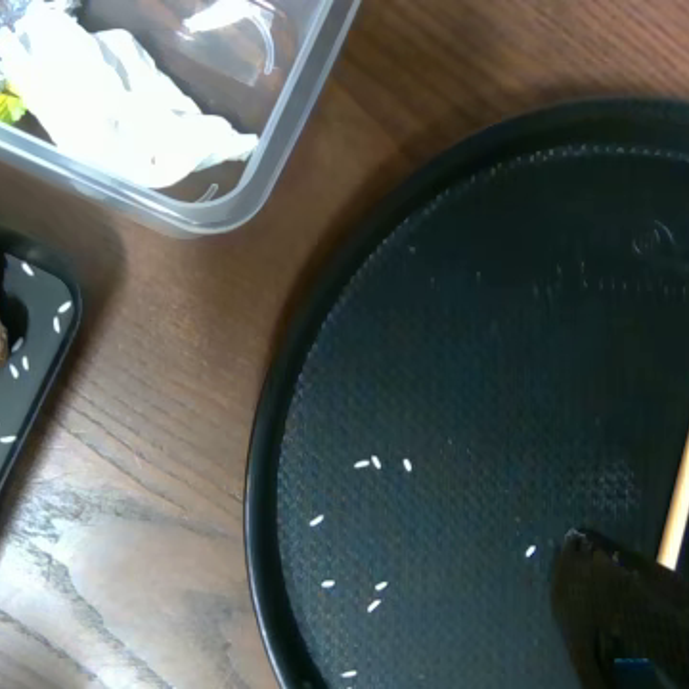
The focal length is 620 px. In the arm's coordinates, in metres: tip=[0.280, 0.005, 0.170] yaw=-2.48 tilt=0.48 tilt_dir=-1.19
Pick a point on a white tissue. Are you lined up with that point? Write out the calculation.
White tissue: at (127, 125)
Where the gripper would land: (199, 424)
Offset right in the picture ≈ -0.031 m
Offset up in the picture ≈ 0.122 m
Picture right, in the arm's axes = (cos(yaw), sin(yaw)) = (cos(-2.48), sin(-2.48)) = (-0.789, -0.614)
Picture up, in the arm's axes = (-sin(yaw), cos(yaw)) = (0.614, -0.789)
Move = offset right × picture right + offset up × picture up = -0.031 × (-0.789, -0.614) + 0.122 × (0.614, -0.789) = (0.099, -0.077) m
Goal = tip + move = (0.280, 0.005) + (0.099, -0.077) = (0.379, -0.072) m
Distance to move = √(0.099² + (-0.077)²) = 0.125 m
Lined up (within 0.02 m)? 0.125 ≥ 0.02, so no
